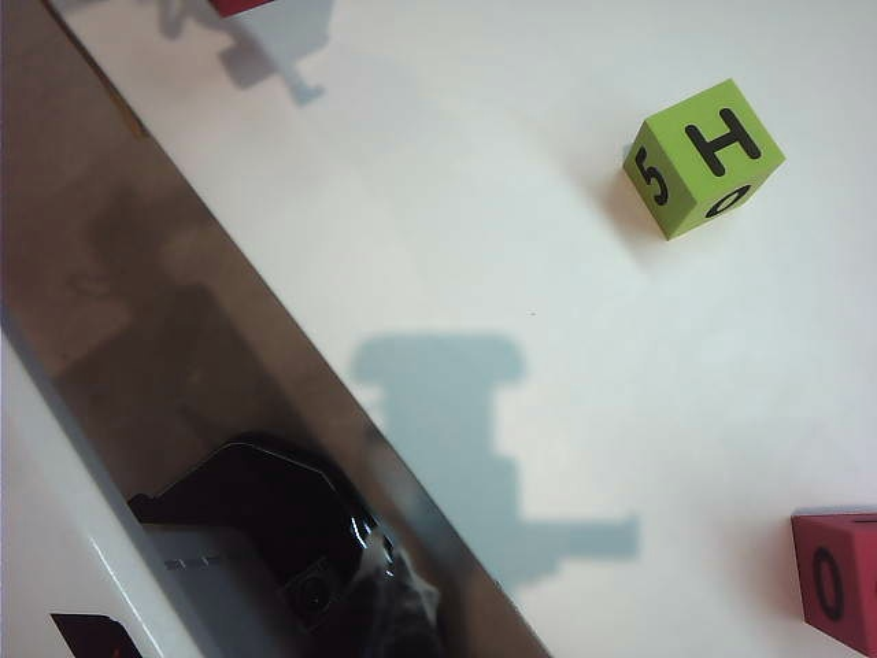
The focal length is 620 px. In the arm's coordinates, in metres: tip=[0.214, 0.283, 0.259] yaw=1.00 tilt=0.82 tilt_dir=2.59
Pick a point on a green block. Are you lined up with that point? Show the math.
Green block: at (702, 154)
Spot straight below the gripper: (446, 519)
Gap right in the image ≈ 0.125 m
Gap up in the image ≈ 0.175 m
Image right, in the arm's axes = (cos(yaw), sin(yaw)) = (cos(1.00), sin(1.00)) = (0.540, 0.841)
Image up, in the arm's axes = (-sin(yaw), cos(yaw)) = (-0.841, 0.540)
Move = gap right × image right + gap up × image up = 0.125 × (0.540, 0.841) + 0.175 × (-0.841, 0.540) = (-0.080, 0.200) m
Target = tip + move = (0.214, 0.283) + (-0.080, 0.200) = (0.134, 0.483) m
Length of the move = √((-0.080)² + 0.200²) = 0.215 m
Lined up (within 0.02 m)? 0.215 ≥ 0.02, so no
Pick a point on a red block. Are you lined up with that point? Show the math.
Red block: at (836, 544)
Spot straight below the gripper: (446, 519)
Gap right in the image ≈ 0.174 m
Gap up in the image ≈ -0.006 m
Image right, in the arm's axes = (cos(yaw), sin(yaw)) = (cos(1.00), sin(1.00)) = (0.540, 0.841)
Image up, in the arm's axes = (-sin(yaw), cos(yaw)) = (-0.841, 0.540)
Move = gap right × image right + gap up × image up = 0.174 × (0.540, 0.841) + (-0.006) × (-0.841, 0.540) = (0.099, 0.143) m
Target = tip + move = (0.214, 0.283) + (0.099, 0.143) = (0.313, 0.426) m
Length of the move = √(0.099² + 0.143²) = 0.174 m
Lined up (within 0.02 m)? 0.174 ≥ 0.02, so no
